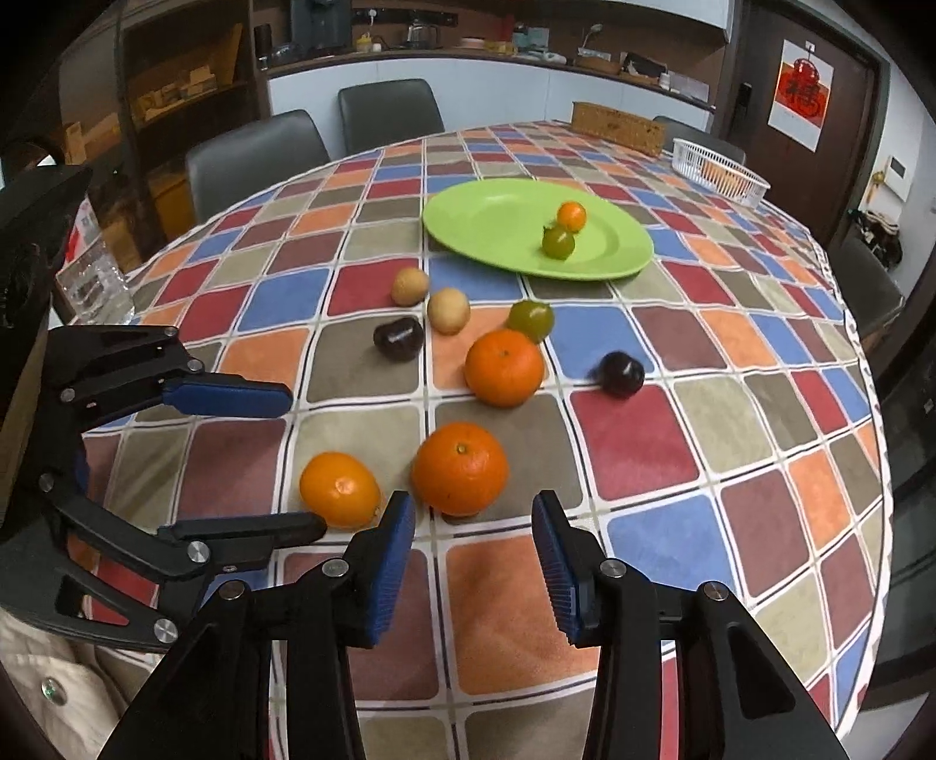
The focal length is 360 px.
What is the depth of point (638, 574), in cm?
7.5
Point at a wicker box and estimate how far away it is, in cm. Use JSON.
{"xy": [629, 130], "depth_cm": 67.2}
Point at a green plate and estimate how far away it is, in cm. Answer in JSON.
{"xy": [492, 223], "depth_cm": 32.1}
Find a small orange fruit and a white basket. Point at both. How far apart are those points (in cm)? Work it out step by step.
Small orange fruit: at (460, 473), depth ≈ 13.9 cm
White basket: at (700, 165), depth ≈ 53.5 cm
Gap across the image ≈ 73.1 cm
Depth gap = 53.5 - 13.9 = 39.6 cm
Total distance = √(gap across the image² + depth gap²) = √(73.1² + 39.6²) = 83.1 cm
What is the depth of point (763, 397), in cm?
20.9
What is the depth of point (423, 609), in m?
0.132
